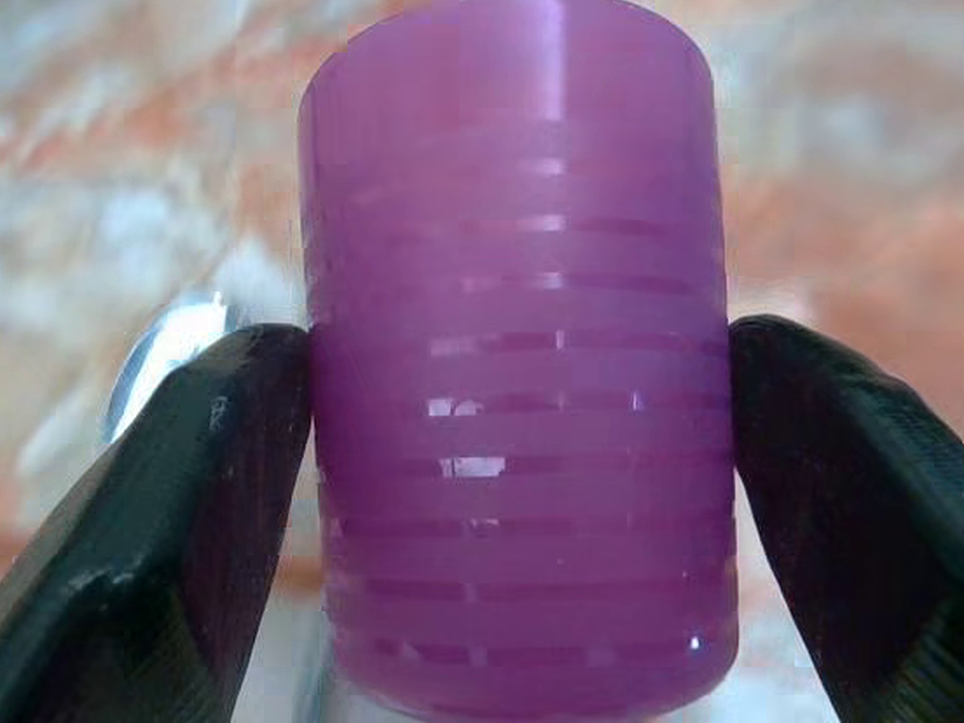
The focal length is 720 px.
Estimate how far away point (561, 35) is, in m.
0.088
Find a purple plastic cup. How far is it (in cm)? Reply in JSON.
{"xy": [516, 233], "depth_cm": 8.3}
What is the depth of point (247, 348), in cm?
8.9
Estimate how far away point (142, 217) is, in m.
0.258
